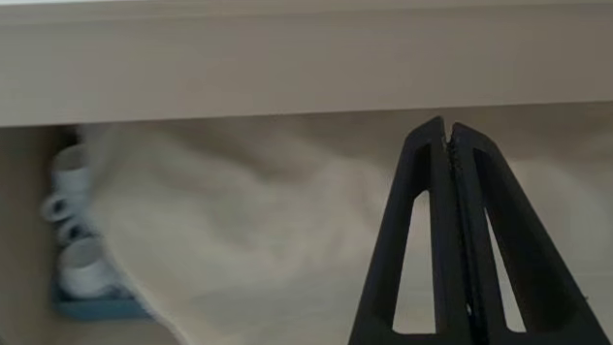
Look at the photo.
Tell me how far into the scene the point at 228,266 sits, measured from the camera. It's roughly 75.0 centimetres from the lens.
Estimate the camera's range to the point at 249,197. I'd say 73.4 centimetres.
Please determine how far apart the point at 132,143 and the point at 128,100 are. The distance is about 29.0 centimetres.
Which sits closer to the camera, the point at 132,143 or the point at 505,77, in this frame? Pretty sure it's the point at 505,77.
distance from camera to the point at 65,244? Close to 84.5 centimetres.
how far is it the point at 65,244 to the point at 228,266 roughly 23.3 centimetres
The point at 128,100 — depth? About 49.0 centimetres.
